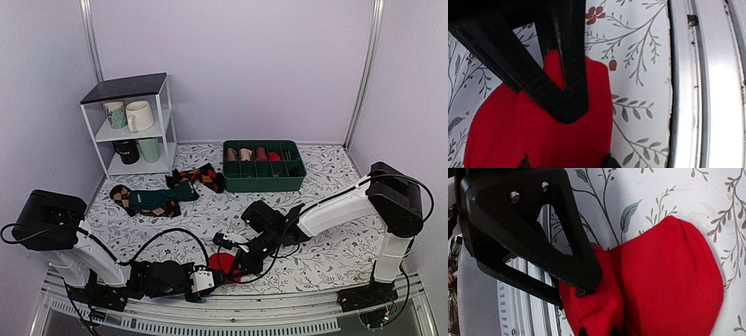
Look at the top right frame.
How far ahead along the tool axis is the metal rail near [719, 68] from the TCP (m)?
0.028 m
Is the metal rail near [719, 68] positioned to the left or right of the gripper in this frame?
right
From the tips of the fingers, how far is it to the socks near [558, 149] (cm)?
1.4 cm
